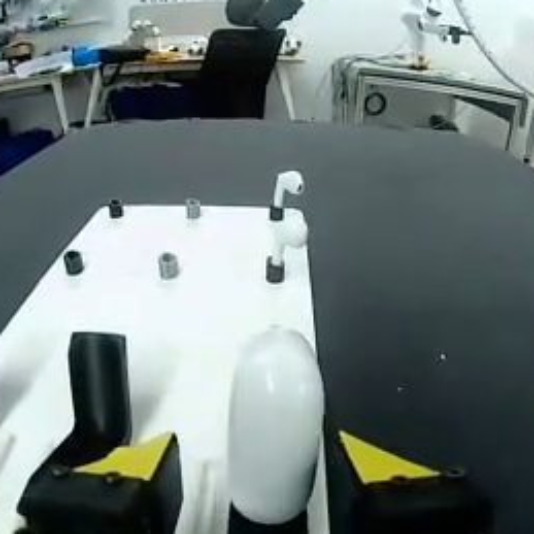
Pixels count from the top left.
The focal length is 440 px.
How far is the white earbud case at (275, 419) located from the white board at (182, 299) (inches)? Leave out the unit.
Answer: 5.6
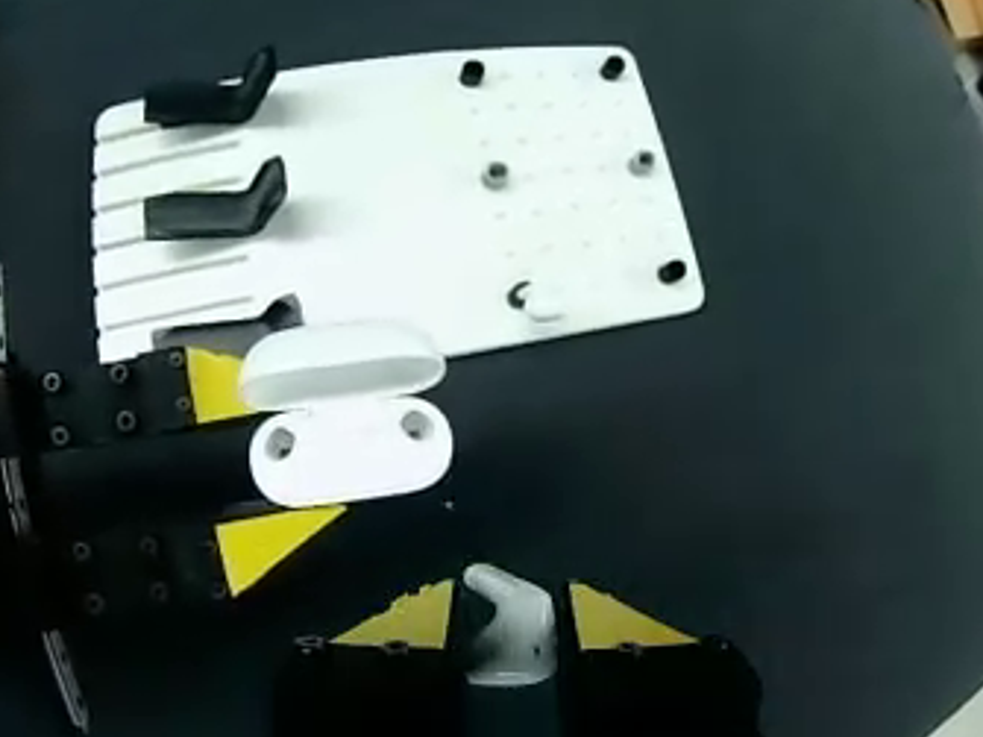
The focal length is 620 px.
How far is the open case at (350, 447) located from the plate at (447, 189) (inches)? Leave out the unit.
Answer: 7.0
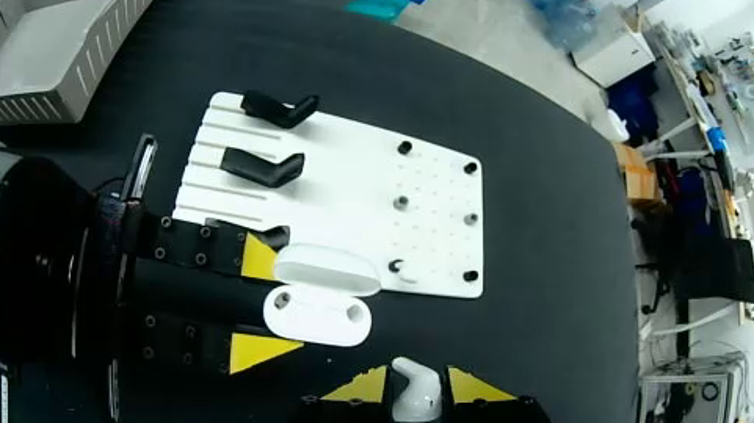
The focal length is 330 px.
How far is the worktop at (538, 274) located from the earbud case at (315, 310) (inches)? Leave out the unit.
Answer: 12.5
